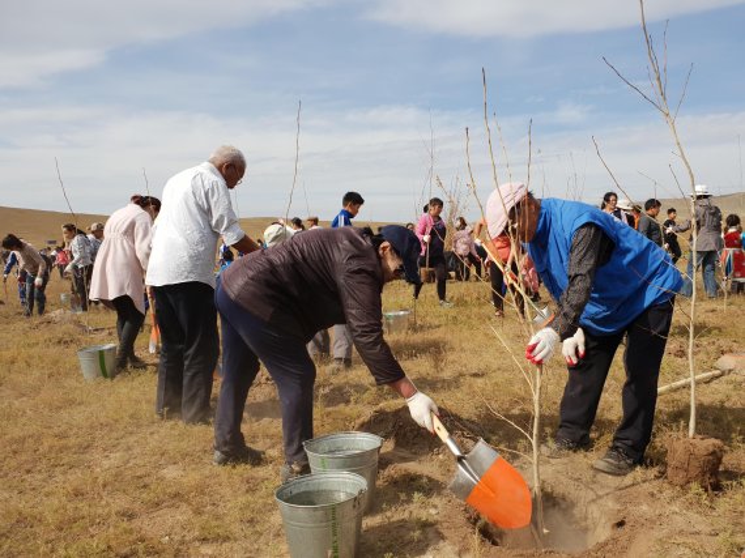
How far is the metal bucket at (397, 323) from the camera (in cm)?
728.1
